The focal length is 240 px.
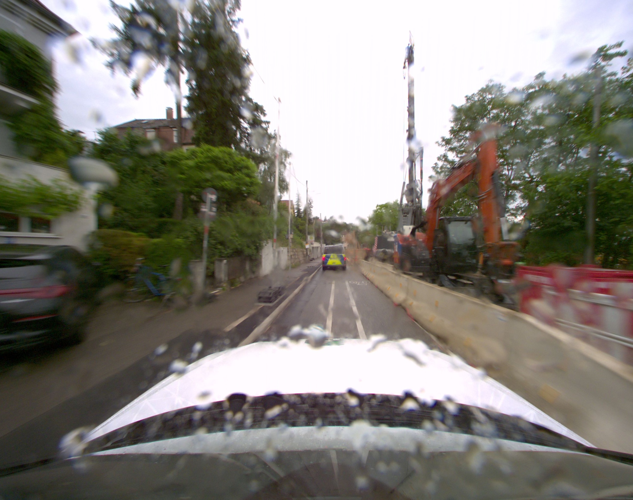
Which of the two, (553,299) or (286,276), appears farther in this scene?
(286,276)

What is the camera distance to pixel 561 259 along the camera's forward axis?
1188 centimetres

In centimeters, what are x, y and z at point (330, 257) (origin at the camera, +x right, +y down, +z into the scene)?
(71, 64, 1709)

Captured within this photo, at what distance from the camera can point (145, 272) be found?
586 cm

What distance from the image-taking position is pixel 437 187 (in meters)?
7.55

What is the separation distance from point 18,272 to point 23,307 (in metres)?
0.40

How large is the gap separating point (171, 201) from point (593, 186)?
1986 centimetres

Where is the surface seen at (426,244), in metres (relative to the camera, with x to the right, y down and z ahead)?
(3.75, -0.15, 8.43)

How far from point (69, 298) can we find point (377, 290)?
313 inches

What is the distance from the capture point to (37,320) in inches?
110

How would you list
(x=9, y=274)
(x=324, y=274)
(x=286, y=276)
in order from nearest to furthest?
(x=9, y=274) < (x=286, y=276) < (x=324, y=274)

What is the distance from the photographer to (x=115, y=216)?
32.6 ft

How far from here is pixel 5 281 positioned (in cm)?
269

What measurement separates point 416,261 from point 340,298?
2905 millimetres

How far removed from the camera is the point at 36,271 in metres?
2.85

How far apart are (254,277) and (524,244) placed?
17479 millimetres

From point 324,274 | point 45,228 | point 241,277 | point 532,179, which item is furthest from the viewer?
point 532,179

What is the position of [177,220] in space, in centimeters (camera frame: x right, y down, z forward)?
(-711, -138, 1178)

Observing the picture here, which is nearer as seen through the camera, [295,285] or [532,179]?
[295,285]

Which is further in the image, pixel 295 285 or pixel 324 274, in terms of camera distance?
pixel 324 274

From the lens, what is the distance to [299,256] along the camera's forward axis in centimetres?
2567

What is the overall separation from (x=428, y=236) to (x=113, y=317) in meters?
8.91

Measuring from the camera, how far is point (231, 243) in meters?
8.65
